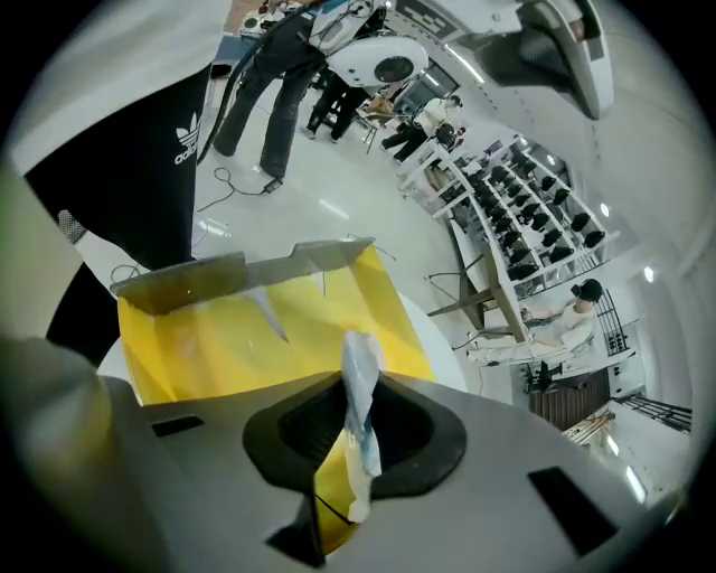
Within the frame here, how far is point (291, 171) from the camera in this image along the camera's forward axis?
1160 millimetres

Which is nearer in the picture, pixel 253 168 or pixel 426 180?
pixel 253 168

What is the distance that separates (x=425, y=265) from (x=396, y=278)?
1.771ft

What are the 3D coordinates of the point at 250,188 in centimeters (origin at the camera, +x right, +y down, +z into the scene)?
(-71.8, -64.5, 90.6)

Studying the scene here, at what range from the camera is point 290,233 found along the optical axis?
97.6cm

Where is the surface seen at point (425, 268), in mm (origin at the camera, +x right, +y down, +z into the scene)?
(692, -195, 1693)

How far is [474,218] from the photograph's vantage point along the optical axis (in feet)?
9.876

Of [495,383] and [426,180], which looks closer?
[495,383]

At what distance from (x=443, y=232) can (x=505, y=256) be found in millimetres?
971

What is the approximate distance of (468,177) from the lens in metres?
2.457

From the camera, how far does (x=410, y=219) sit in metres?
1.909

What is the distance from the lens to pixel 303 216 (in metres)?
1.075

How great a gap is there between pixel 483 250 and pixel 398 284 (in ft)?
2.426

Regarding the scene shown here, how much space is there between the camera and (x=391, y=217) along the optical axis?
1.690 metres

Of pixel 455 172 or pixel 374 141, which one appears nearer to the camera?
pixel 455 172

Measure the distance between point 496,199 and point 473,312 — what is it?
1895 millimetres

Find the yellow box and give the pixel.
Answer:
[212,336]

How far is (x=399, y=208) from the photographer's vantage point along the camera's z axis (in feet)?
6.197
